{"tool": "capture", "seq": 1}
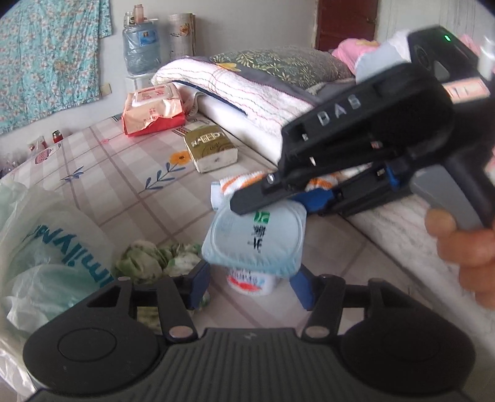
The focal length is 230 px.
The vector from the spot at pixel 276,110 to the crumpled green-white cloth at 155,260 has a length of 26 cm.
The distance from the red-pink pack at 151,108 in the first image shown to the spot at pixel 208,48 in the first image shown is 180 cm.
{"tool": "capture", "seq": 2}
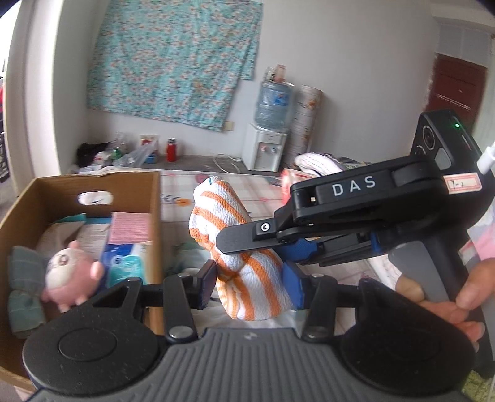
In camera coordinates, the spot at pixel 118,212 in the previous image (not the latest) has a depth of 25 cm.
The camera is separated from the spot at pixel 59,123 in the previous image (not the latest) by 126 cm.
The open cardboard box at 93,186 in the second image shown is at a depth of 40 cm.
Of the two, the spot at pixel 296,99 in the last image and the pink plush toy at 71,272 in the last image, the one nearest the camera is the pink plush toy at 71,272 in the last image.
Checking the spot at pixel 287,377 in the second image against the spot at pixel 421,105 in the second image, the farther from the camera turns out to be the spot at pixel 421,105 in the second image.
